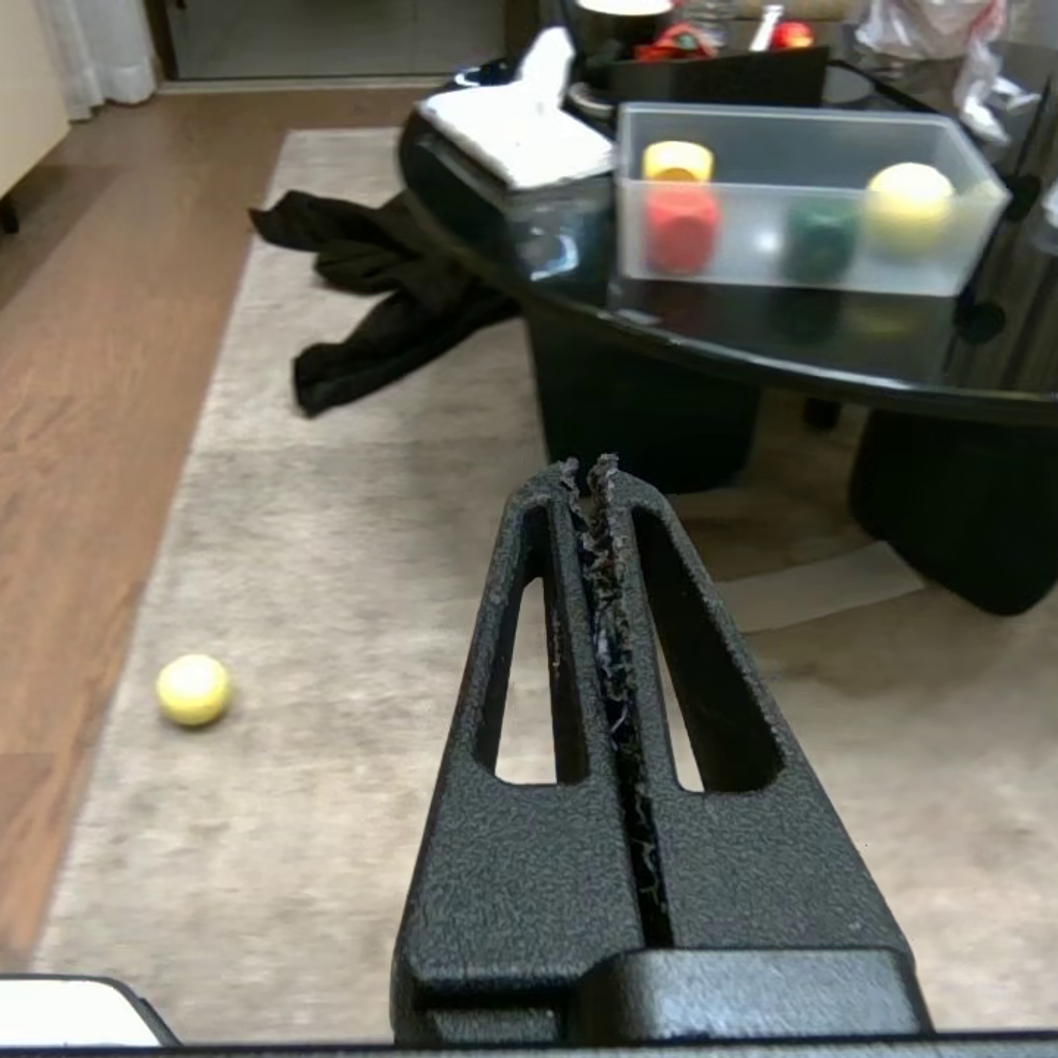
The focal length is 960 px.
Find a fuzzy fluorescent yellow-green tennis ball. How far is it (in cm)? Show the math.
Location: (191, 681)
Edges: (157, 690), (229, 690)
Apparent size = 229 - 157 = 72 px
True size ≈ 6.5 cm
Distance from the camera = focal length * true size / apparent size = 960 * 6.5 / 72 = 86.7 cm
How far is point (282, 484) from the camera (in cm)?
120.8
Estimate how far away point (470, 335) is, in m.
1.49
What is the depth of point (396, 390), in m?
1.37
